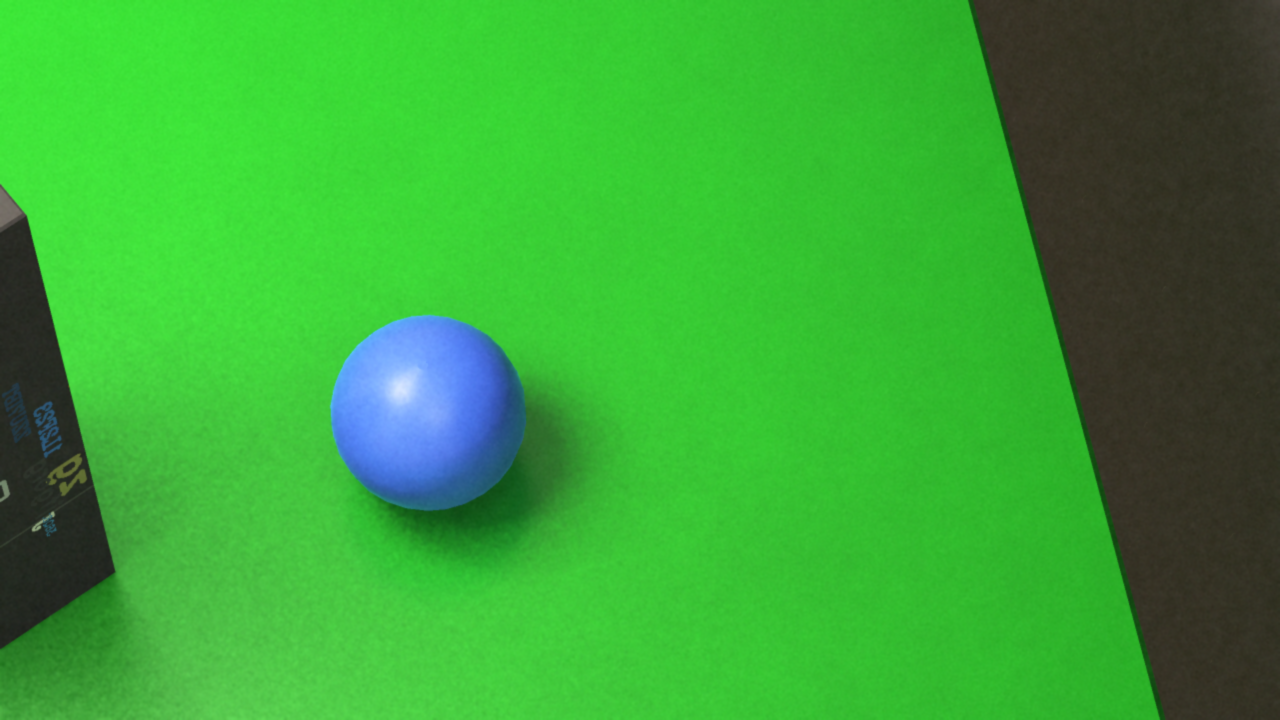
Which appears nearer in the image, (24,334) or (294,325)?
(24,334)

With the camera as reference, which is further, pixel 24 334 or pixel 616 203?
pixel 616 203

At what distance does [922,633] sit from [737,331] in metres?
0.114

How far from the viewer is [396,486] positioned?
1459 millimetres

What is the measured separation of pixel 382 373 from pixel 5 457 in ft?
0.392

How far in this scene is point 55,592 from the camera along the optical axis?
57.82 inches

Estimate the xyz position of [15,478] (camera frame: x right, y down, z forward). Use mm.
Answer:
(-173, 33, 1404)

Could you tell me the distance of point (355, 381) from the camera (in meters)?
1.458

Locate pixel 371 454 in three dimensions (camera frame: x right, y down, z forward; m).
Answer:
(-0.077, 0.027, 1.455)

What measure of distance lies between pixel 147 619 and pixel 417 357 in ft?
0.370

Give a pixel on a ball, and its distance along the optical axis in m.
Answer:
(428, 413), 1.447 m

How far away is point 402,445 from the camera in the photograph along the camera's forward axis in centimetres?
145.0

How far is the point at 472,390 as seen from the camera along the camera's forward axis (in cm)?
145.2

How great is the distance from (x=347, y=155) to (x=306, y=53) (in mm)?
40

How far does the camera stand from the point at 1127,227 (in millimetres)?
2006

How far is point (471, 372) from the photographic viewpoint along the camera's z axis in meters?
1.453

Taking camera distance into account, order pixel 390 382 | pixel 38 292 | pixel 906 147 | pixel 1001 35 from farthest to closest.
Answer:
pixel 1001 35
pixel 906 147
pixel 390 382
pixel 38 292

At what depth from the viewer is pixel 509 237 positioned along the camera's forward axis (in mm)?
1537
